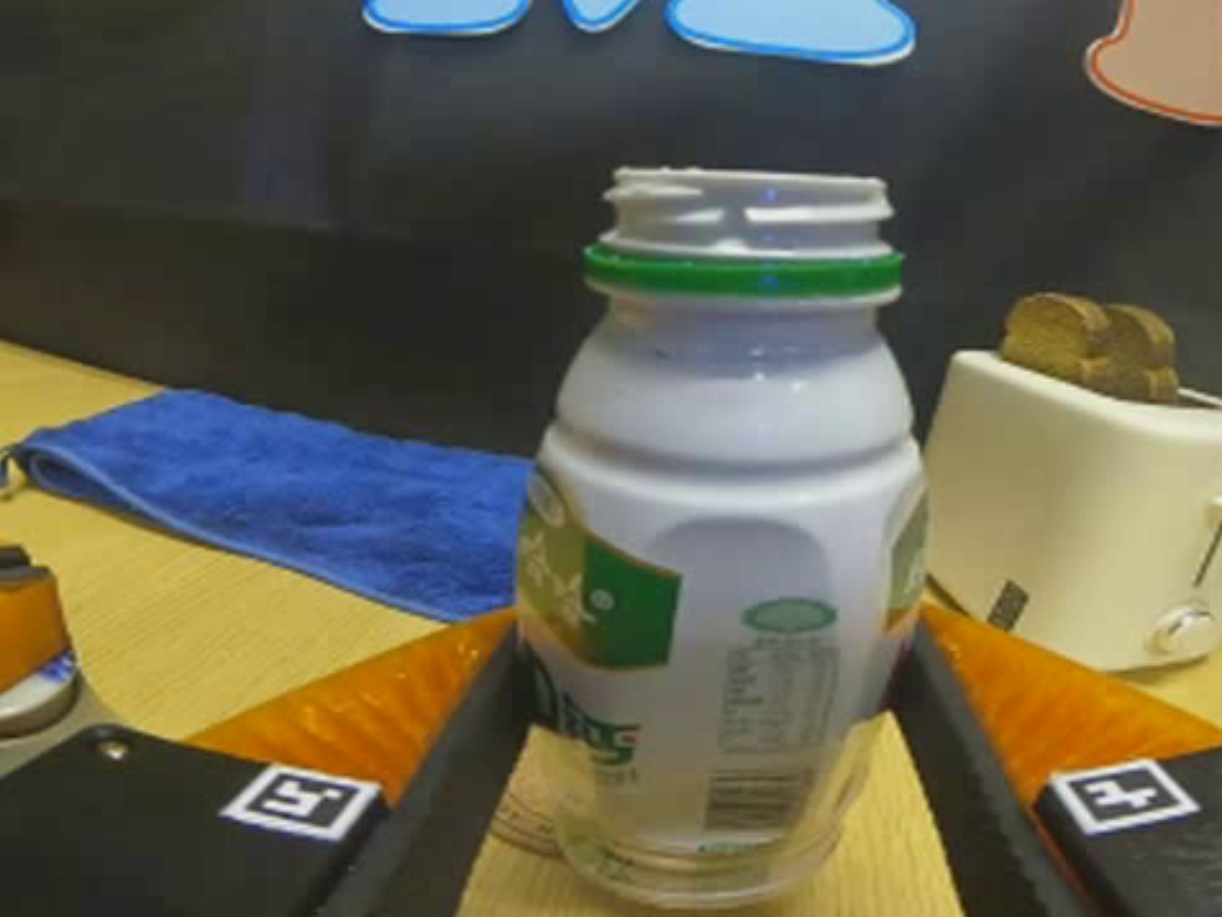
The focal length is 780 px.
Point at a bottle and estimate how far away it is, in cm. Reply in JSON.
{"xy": [728, 485], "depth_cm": 9.7}
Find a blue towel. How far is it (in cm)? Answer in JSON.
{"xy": [342, 503], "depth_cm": 33.7}
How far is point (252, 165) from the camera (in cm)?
46.8
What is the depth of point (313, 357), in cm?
49.8
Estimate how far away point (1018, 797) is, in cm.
7.4
